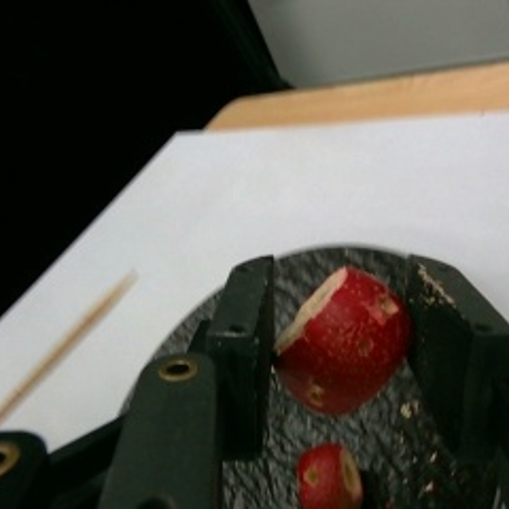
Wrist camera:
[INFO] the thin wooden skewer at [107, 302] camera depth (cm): 41.1
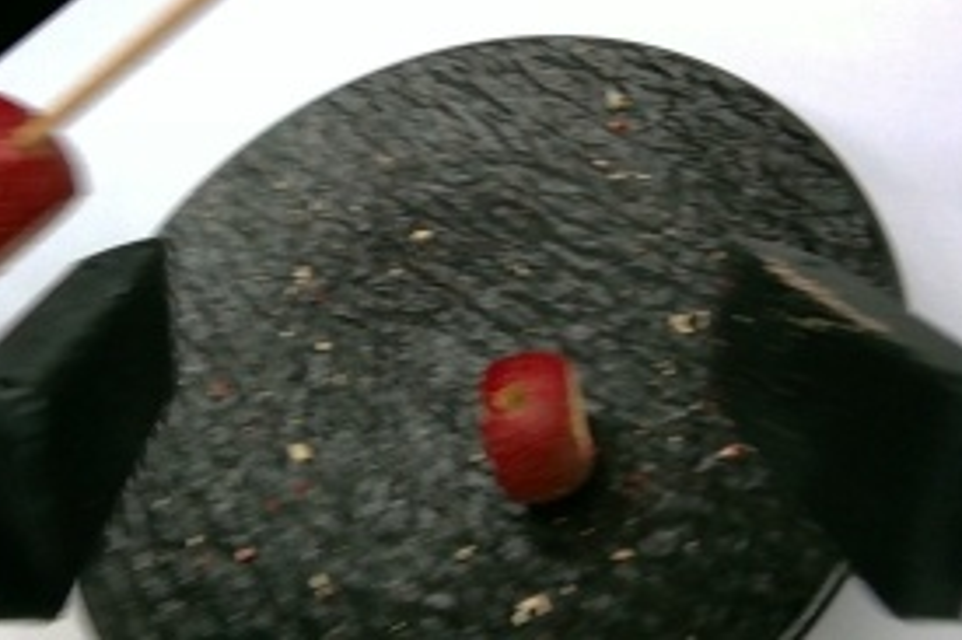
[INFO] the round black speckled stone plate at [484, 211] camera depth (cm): 22.0
